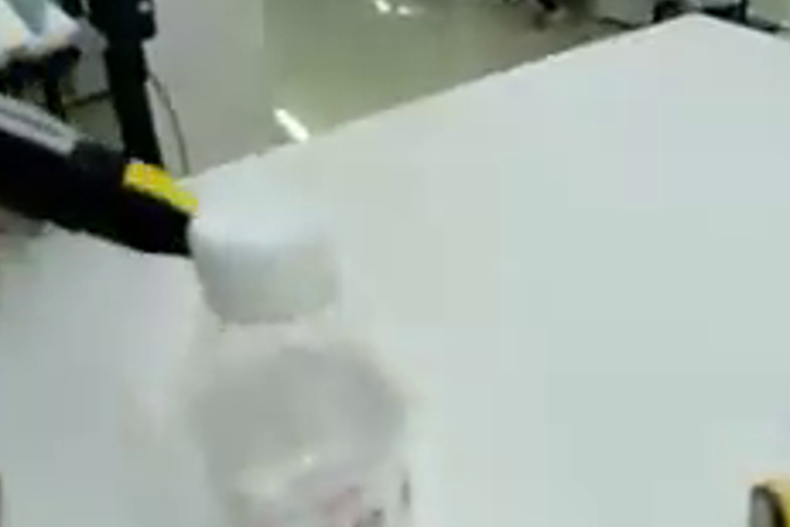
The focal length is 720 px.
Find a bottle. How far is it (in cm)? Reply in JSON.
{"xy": [292, 412], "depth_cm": 16.0}
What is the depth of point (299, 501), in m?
0.166
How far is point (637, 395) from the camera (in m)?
0.324
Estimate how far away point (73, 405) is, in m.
0.345
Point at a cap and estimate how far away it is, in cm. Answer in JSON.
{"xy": [261, 258], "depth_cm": 14.8}
